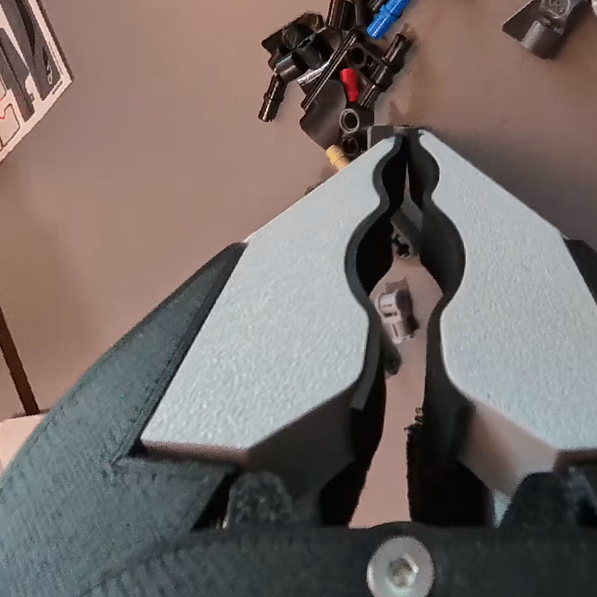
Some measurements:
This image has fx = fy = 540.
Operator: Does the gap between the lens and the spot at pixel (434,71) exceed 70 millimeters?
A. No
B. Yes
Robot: B. Yes
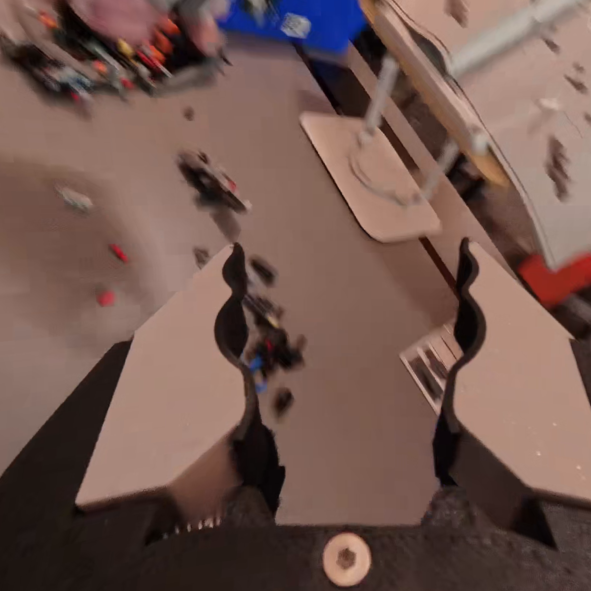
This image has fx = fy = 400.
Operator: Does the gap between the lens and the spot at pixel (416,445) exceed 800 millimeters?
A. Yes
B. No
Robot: B. No
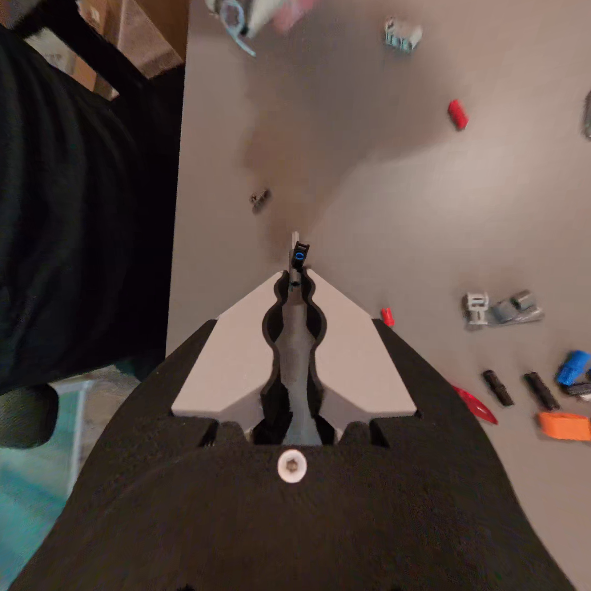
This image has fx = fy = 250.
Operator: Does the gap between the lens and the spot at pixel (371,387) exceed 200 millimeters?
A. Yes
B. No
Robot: B. No
